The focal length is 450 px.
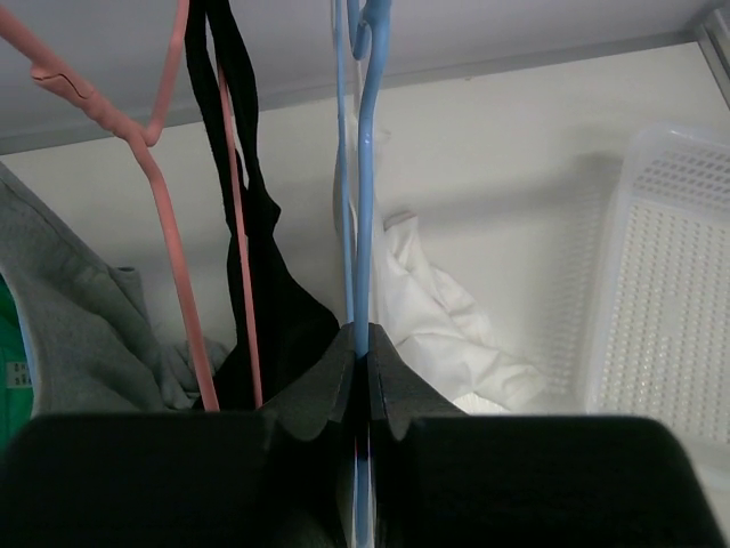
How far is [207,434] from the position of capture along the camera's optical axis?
34 millimetres

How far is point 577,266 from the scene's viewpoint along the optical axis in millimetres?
545

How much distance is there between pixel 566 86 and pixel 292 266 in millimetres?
445

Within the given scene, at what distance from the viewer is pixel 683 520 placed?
3.0 centimetres

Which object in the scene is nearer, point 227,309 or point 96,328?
point 96,328

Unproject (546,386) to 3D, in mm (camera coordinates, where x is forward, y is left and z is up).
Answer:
(509, -205, -120)

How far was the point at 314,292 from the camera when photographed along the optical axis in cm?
52.6

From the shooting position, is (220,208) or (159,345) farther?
(220,208)

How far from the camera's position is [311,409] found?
7.9cm

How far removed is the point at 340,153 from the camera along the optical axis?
56.2 centimetres

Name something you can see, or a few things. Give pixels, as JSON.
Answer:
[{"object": "light-blue hanger", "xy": [363, 228]}, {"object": "black garment", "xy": [268, 297]}, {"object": "salmon-pink hanger", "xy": [160, 194]}]

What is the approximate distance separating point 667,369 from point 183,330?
561 mm

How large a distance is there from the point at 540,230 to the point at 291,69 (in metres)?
0.38

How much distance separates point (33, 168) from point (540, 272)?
0.64 m

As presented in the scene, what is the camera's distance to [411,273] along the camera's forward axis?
0.54 metres

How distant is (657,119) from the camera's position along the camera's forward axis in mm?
597

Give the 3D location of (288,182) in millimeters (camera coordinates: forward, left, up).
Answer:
(560, 100, 124)

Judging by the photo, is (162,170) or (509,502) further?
(162,170)
